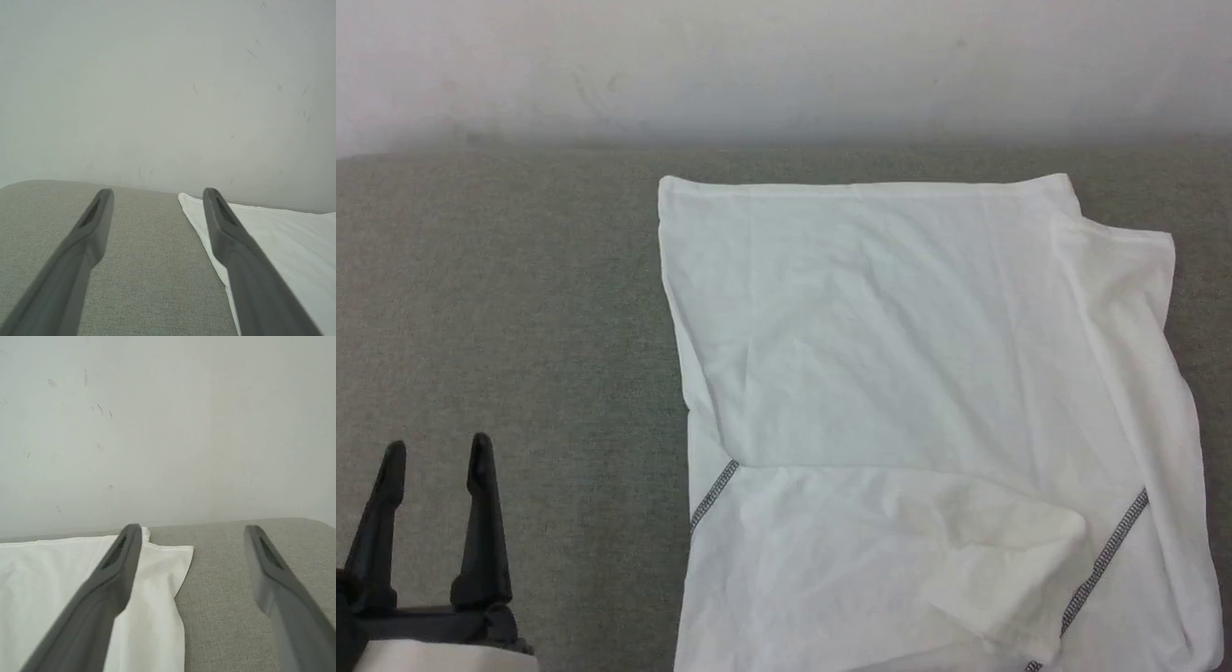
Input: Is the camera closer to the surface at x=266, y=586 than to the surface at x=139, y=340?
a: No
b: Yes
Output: b
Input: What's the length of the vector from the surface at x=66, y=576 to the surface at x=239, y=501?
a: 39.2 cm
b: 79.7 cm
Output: a
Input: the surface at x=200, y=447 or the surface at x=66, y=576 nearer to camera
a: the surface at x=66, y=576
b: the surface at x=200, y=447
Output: a
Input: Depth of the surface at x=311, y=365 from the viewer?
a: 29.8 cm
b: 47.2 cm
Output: b
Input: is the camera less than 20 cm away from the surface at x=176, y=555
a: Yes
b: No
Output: b
